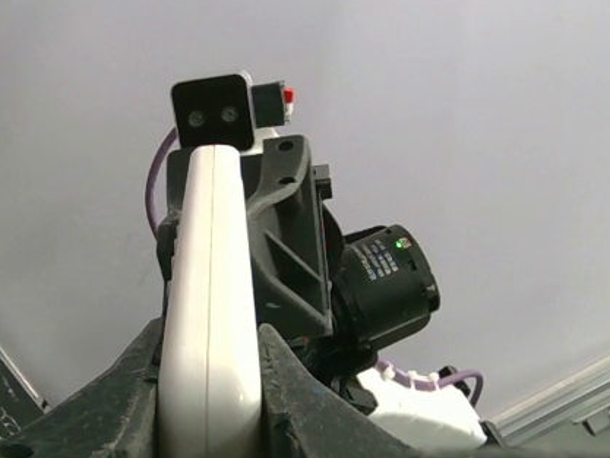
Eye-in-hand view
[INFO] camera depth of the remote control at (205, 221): 14 centimetres
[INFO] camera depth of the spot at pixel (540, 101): 80 centimetres
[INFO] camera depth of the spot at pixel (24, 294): 77 centimetres
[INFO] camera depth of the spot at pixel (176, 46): 72 centimetres
